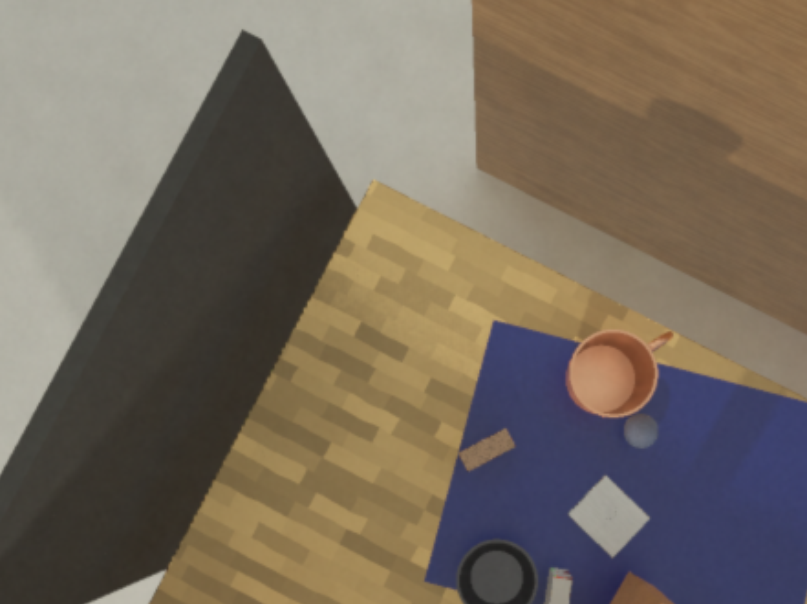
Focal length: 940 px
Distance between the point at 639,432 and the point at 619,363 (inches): 3.6 inches
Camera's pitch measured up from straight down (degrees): 9 degrees
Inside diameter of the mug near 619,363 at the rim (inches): 3.5 inches
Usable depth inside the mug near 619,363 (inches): 4.1 inches
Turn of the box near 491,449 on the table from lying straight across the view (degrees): 27 degrees
